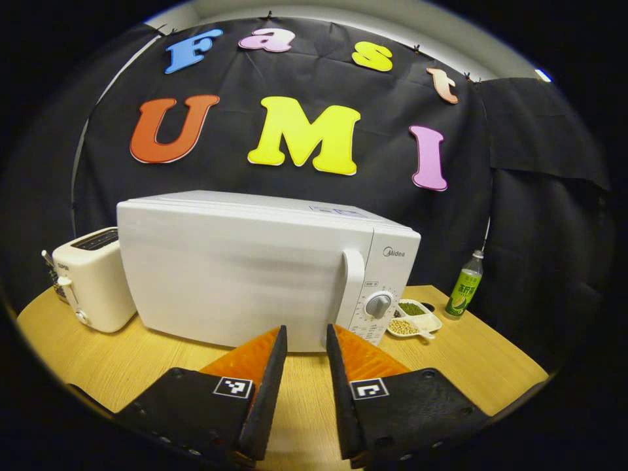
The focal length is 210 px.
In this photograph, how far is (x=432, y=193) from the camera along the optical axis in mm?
638

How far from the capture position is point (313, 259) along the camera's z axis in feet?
0.717

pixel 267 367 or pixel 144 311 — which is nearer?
pixel 267 367

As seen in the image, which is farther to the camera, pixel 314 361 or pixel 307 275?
pixel 314 361

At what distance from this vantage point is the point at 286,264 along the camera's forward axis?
21.4cm

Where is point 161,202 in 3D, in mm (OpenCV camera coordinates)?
(-170, -43, 186)

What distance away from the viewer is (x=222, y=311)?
0.224 metres

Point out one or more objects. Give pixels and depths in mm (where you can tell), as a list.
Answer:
- table [111, 366]
- food tray [422, 321]: 373 mm
- microwave oven [261, 269]: 212 mm

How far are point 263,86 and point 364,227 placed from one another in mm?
644

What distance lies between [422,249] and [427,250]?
0.026m

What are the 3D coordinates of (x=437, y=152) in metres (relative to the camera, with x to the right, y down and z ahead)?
(0.449, -0.343, 0.609)

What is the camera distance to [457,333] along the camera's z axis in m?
0.342

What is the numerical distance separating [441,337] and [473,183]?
70.0 cm

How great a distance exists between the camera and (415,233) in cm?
23.5

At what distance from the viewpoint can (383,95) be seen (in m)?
0.576

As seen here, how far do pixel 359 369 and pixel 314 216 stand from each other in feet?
0.569

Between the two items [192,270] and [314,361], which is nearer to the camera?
[192,270]

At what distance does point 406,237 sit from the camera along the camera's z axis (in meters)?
0.228
